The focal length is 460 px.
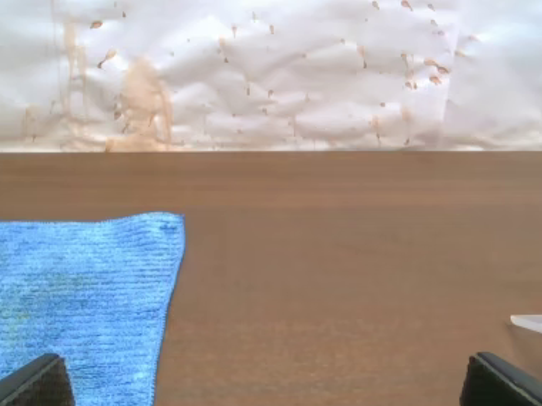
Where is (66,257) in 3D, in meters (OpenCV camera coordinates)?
(-0.177, 0.047, 0.393)

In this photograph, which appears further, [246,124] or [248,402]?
[246,124]

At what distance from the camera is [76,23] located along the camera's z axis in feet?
1.738

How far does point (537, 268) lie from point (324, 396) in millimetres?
242

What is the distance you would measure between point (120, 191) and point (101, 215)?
0.167ft

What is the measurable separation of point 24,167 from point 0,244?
177mm

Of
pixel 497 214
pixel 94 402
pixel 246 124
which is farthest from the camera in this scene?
pixel 246 124

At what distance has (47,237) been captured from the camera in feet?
1.373

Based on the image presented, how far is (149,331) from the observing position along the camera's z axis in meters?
0.322

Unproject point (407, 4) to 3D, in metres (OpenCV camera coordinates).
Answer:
(0.158, -0.231, 0.548)

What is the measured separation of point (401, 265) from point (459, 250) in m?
0.065

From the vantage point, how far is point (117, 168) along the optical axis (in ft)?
1.821

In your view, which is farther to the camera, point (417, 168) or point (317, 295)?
point (417, 168)

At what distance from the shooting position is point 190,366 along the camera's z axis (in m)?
0.300

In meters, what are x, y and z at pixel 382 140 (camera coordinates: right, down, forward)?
(0.148, -0.083, 0.622)

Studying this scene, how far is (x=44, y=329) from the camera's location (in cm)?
31.8

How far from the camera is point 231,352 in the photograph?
1.026 feet

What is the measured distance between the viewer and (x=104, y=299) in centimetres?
34.7

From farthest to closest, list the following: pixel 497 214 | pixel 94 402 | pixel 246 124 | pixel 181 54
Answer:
pixel 246 124 → pixel 181 54 → pixel 497 214 → pixel 94 402

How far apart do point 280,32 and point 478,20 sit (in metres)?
0.238

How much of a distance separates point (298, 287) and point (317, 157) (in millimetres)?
258

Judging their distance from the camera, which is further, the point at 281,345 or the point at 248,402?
the point at 281,345

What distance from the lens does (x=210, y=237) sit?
43.4 cm
